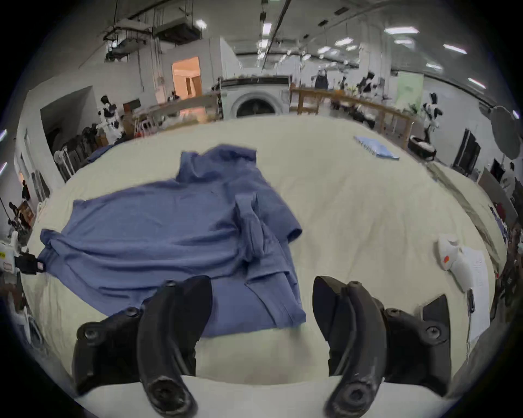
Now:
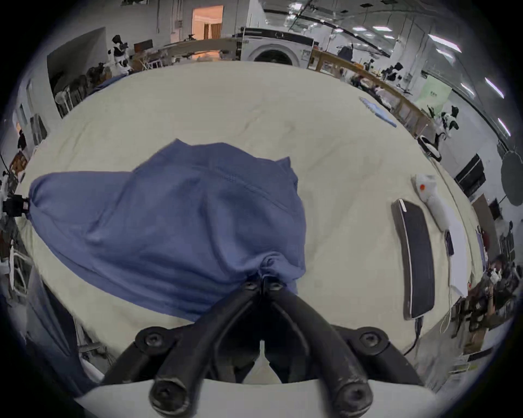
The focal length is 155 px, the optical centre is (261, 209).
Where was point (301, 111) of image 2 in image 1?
[301, 210]
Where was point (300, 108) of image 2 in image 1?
[297, 203]
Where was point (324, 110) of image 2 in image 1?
[326, 192]
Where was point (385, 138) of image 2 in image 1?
[398, 196]
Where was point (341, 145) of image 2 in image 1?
[355, 259]
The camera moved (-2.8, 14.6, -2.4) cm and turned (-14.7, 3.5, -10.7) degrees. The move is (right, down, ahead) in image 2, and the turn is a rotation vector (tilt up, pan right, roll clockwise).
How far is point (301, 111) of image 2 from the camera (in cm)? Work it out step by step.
In image 1: (301, 210)
Lens distortion: too large to triangulate
Depth by eye ~ 26.4 cm
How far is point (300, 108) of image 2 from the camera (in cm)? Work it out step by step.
In image 1: (297, 203)
Lens distortion: too large to triangulate
Depth by eye ~ 27.2 cm
